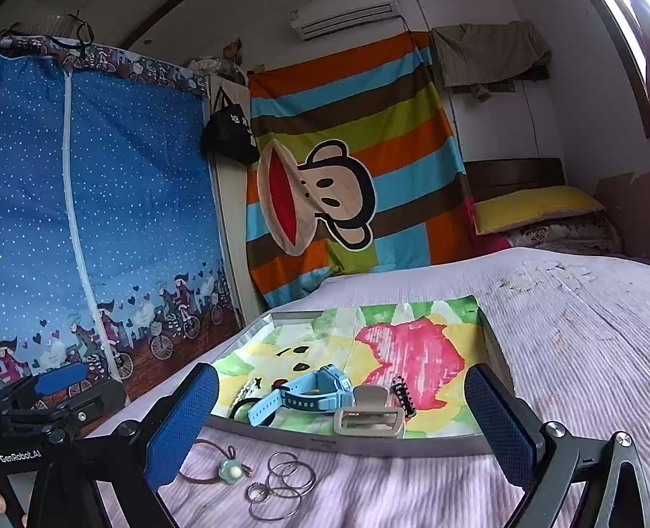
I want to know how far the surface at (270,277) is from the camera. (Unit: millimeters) about 1564 mm
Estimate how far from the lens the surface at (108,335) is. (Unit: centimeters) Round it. about 72 cm
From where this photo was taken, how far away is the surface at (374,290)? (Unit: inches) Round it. about 23 in
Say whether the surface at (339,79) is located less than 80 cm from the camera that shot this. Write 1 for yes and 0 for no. 0
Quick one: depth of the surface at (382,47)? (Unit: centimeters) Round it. about 155 cm
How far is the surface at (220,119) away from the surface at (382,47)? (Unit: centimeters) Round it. about 121 cm
